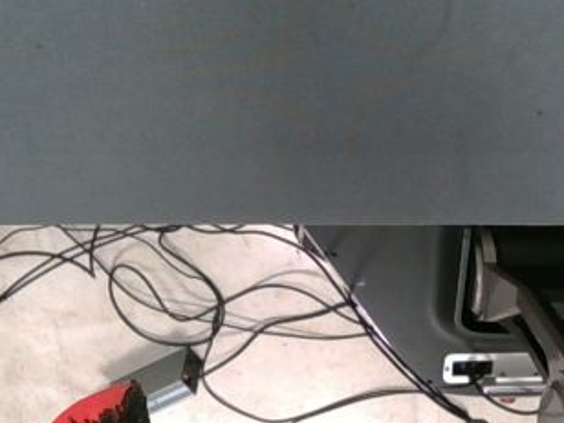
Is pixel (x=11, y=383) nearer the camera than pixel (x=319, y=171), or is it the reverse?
Pixel (x=319, y=171)
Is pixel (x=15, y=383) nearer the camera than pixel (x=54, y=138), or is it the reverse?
Pixel (x=54, y=138)
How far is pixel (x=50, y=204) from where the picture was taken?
Approx. 25.4 cm
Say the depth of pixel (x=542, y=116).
Approx. 22.8 cm
